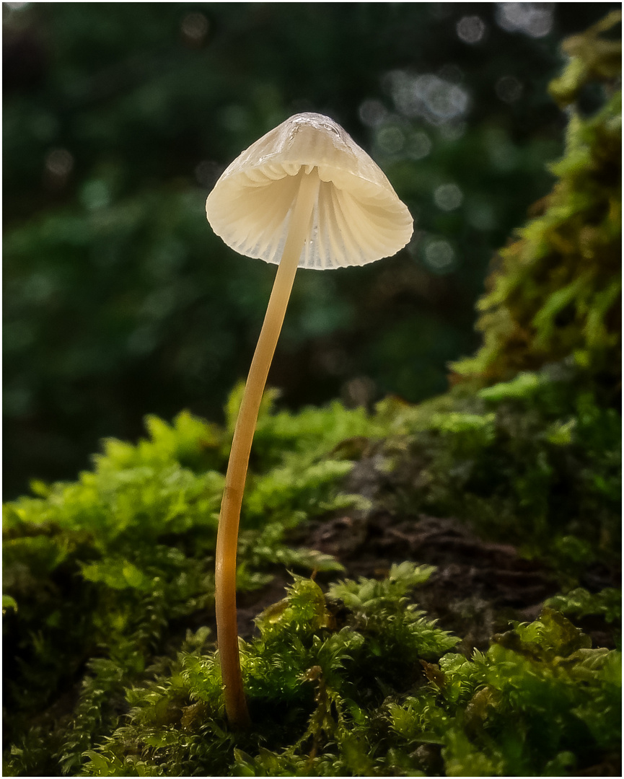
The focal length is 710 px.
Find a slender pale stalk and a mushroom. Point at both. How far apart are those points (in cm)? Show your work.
Slender pale stalk: pixel (246, 444), depth ≈ 5.6 cm
Mushroom: pixel (290, 231), depth ≈ 5.9 cm
Difference across the image ≈ 1.8 cm
Depth difference = 5.9 - 5.6 = 0.3 cm
Straight-line distance = √(difference across the image² + depth difference²) = √(1.8² + 0.3²) = 1.8 cm
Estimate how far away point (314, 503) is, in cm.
8.3
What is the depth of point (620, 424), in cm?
8.4
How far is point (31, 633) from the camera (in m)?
0.07
